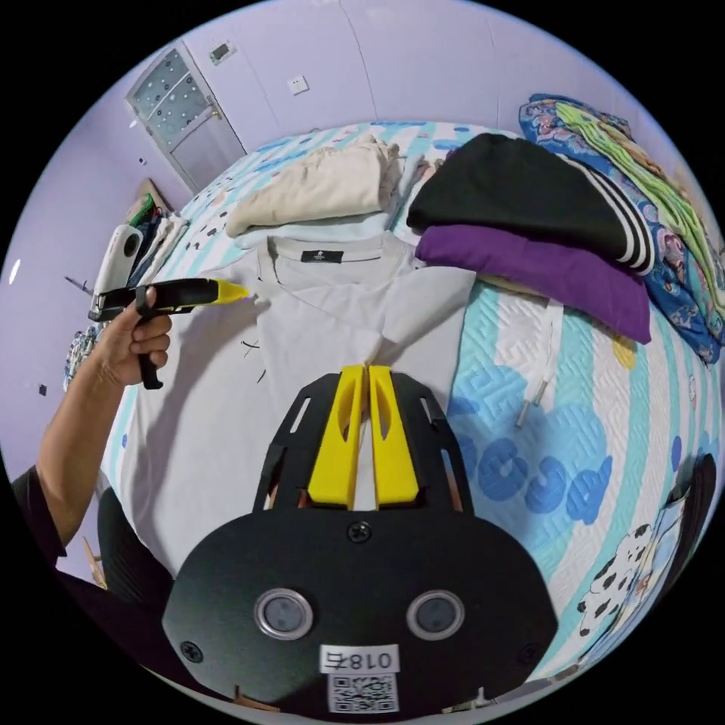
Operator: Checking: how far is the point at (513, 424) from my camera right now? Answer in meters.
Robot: ~0.174 meters
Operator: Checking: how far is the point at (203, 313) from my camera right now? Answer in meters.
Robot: ~0.298 meters
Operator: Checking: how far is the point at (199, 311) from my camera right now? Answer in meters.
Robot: ~0.301 meters
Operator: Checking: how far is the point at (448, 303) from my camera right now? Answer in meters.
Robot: ~0.202 meters
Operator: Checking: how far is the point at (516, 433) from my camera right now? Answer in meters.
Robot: ~0.170 meters
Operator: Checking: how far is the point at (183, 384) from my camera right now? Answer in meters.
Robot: ~0.265 meters
